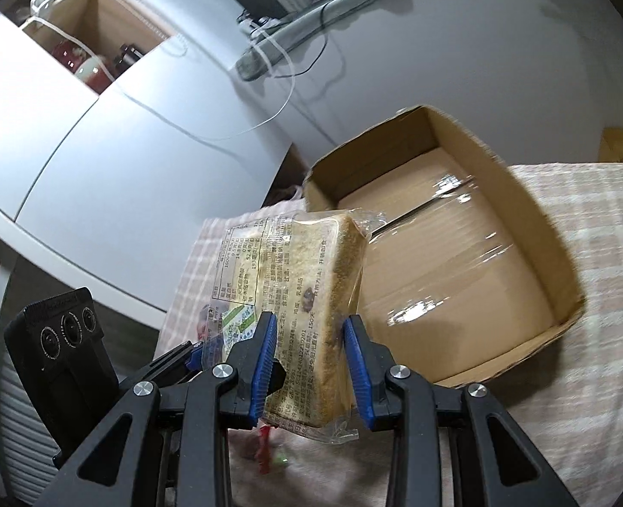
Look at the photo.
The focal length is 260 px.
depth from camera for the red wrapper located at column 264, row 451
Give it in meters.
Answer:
0.202 m
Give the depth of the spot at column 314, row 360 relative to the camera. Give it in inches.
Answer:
4.2 in
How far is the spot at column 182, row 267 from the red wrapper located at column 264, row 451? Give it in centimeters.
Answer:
42.3 cm
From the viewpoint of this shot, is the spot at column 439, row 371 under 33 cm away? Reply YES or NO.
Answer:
YES
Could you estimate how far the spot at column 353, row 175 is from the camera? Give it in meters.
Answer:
0.298 m
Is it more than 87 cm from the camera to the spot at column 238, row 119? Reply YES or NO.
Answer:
NO
